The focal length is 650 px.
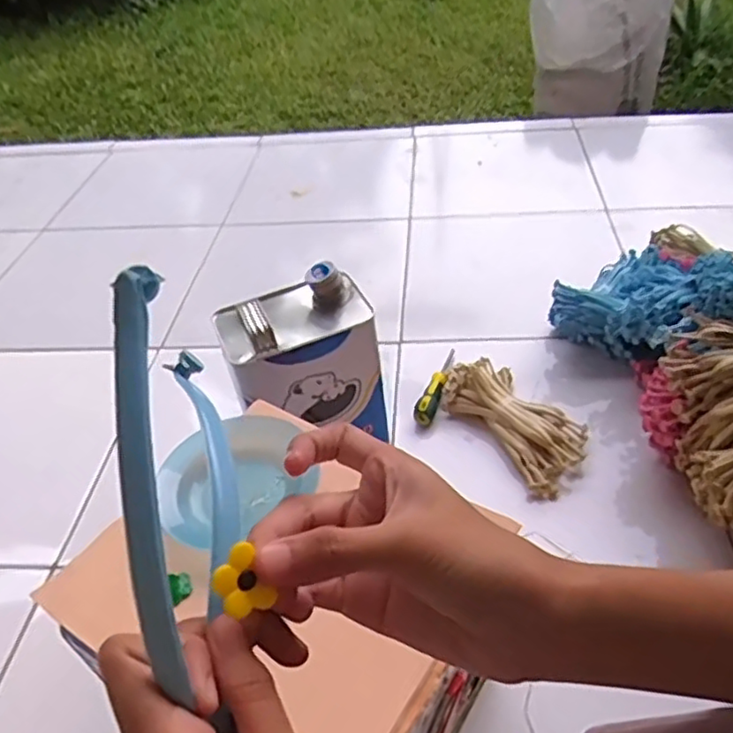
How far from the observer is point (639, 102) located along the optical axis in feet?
5.790

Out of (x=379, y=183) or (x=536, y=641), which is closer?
(x=536, y=641)

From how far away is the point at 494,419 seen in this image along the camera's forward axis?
84.7cm

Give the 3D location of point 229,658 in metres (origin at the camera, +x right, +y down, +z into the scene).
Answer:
(-0.045, 0.096, 0.218)

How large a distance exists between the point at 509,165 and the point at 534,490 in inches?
38.94

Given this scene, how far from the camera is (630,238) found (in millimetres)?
1125

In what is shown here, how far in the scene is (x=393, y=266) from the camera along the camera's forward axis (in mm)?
1372

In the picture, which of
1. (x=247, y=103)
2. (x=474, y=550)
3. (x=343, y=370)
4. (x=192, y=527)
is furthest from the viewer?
(x=247, y=103)

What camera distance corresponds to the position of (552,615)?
226mm

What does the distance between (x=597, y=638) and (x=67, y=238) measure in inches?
51.55

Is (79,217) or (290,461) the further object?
(79,217)

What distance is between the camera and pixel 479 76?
2.369 m

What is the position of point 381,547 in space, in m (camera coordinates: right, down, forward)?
(0.005, 0.062, 0.224)

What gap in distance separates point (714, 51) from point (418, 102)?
3.292ft

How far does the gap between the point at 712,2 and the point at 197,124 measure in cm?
185.8

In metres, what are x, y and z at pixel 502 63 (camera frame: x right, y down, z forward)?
(0.518, -1.151, 2.439)

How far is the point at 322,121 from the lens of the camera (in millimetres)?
2167

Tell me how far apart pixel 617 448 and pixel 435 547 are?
84.5 centimetres

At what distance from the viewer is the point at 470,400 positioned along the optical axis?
86.1 centimetres

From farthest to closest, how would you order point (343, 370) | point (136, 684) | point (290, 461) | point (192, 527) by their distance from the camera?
point (343, 370) > point (192, 527) > point (290, 461) > point (136, 684)

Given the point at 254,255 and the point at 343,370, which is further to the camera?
the point at 254,255

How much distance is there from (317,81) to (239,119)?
0.378 m

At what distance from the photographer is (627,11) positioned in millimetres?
1567
